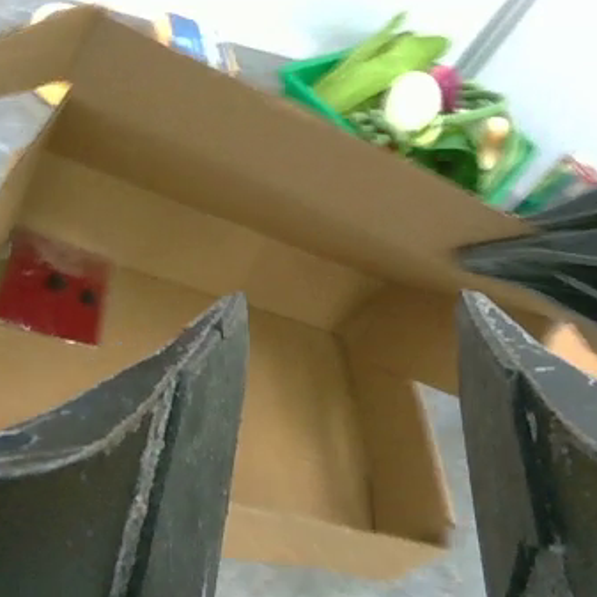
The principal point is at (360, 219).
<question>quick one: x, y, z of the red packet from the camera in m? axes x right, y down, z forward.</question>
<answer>(-0.176, 0.037, 0.400)</answer>
